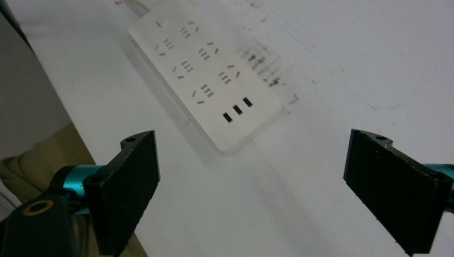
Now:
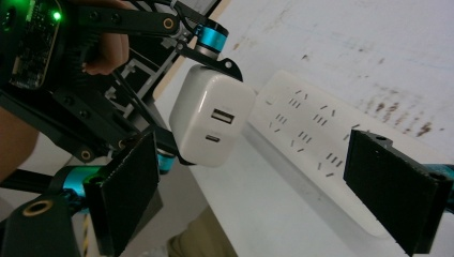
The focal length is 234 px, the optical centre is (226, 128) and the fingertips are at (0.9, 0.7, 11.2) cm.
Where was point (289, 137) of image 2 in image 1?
[173, 63]
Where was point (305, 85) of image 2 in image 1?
[199, 18]
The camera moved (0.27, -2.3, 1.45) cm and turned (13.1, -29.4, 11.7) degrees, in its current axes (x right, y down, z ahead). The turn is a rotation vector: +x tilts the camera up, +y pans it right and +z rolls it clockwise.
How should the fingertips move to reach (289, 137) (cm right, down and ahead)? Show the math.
Match in image 1: (173, 63)
Lens distortion: small
Corrected for the turn = (173, 63) rotated by (-13.1, 29.4, -11.7) degrees = (289, 118)
Disparity in y = 118 − 137 = -19 px
Pixels from centre = 118 − 128 = -10 px
Depth = (focal length × move down − pixels from centre × move ahead) ÷ disparity = (234 × (-2.3) − (-10) × 1.45) ÷ (-19) = (-538.2 − (-14.5)) ÷ (-19) = -523.7 ÷ (-19) = 27.6 cm
Right of the camera = (x − centre x) × depth ÷ focal length = (289 − 226) × 27.6 ÷ 234 = 7.4 cm
Down from the camera = (y − centre y) × depth ÷ focal length = (137 − 128) × 27.6 ÷ 234 = 1.1 cm
From the fingertips = (right, down, depth) − fingertips = (7.4, 1.1, 27.6) − (0.9, 0.7, 11.2) = (6.5, 0.4, 16.4) cm
Is that point where the fingertips would close? no
